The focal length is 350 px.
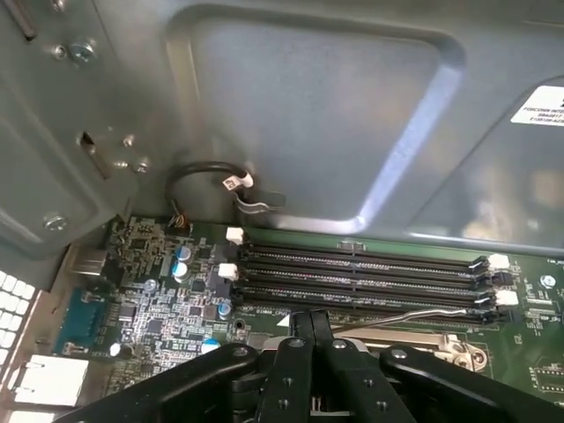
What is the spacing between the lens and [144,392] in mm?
84

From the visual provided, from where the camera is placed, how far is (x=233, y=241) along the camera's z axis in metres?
0.184

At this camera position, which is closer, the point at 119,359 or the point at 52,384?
the point at 52,384

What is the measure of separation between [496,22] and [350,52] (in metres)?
0.039

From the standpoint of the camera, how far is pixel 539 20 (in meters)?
0.089

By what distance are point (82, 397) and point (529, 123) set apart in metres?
0.199

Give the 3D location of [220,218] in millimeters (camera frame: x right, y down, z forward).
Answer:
(-36, 2, 203)

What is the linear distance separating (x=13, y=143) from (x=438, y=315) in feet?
0.653

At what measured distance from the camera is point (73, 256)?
0.535ft

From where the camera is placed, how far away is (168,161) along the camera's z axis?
0.157 m

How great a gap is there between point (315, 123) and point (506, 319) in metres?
0.141

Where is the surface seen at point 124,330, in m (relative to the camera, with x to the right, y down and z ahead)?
(-0.080, 0.058, 0.174)

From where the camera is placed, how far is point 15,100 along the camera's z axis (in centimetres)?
8.9

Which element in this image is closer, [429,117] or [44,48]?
[44,48]

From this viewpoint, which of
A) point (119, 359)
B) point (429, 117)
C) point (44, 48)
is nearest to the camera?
point (44, 48)

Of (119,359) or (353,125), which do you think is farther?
(119,359)

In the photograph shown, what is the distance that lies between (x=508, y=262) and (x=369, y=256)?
74 millimetres

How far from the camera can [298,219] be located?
8.00 inches

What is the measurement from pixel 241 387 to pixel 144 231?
4.98 inches

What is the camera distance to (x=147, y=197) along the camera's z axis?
0.185 m

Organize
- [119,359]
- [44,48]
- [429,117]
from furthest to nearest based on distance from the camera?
[119,359] → [429,117] → [44,48]

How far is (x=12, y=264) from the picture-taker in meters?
0.131

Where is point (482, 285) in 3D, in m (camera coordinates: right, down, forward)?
(0.111, 0.039, 0.192)
